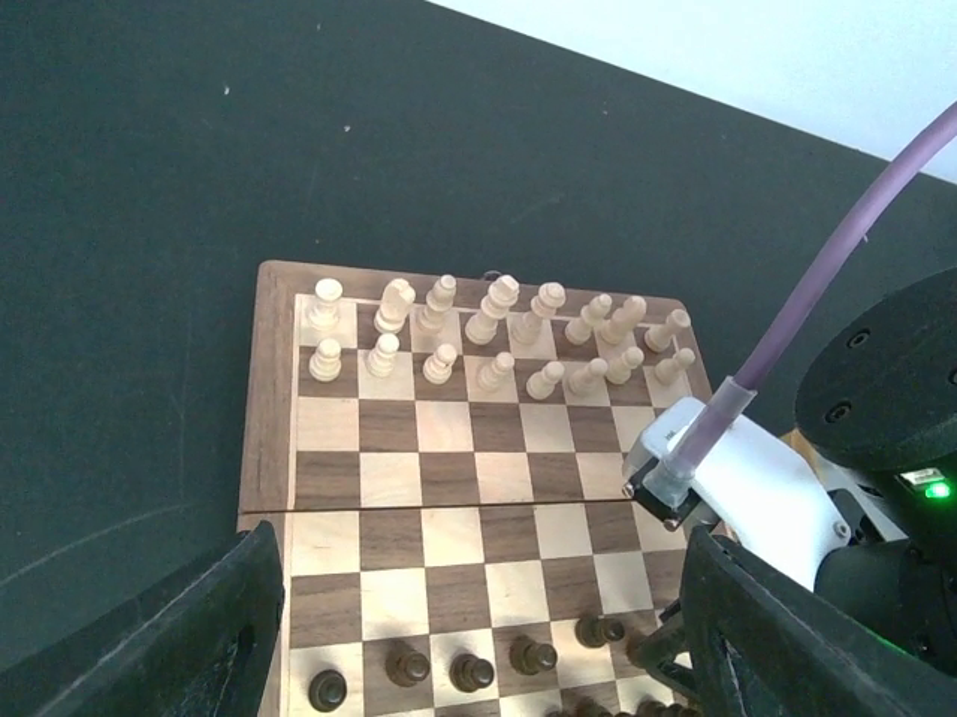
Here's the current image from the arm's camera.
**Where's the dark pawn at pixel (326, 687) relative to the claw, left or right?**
Left

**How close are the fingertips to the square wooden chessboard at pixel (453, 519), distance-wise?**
206 mm

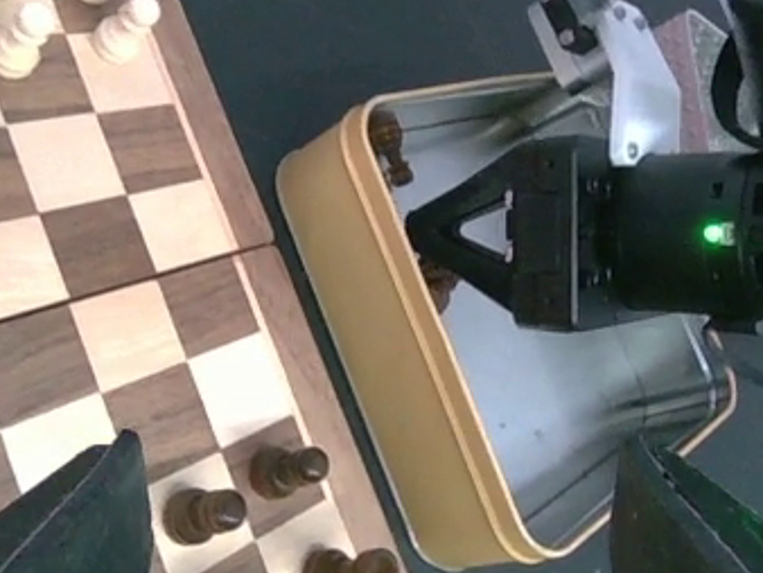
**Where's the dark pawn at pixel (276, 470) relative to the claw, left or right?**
Left

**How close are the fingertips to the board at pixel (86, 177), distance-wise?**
210 mm

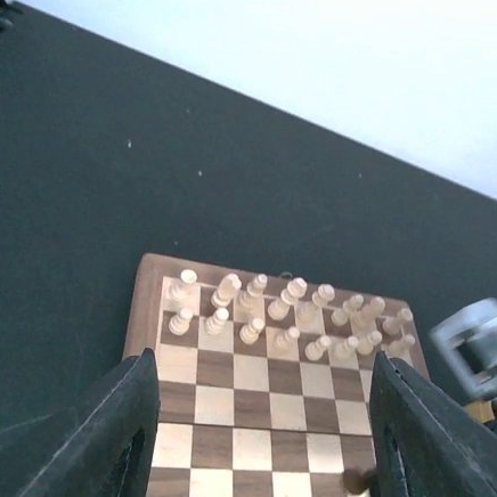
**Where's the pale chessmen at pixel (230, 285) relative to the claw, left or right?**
Left

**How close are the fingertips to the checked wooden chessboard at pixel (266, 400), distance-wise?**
282 mm

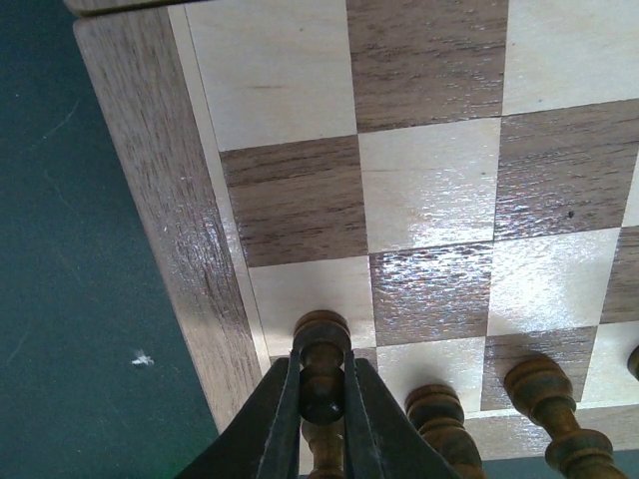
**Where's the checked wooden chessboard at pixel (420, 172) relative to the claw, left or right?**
Right

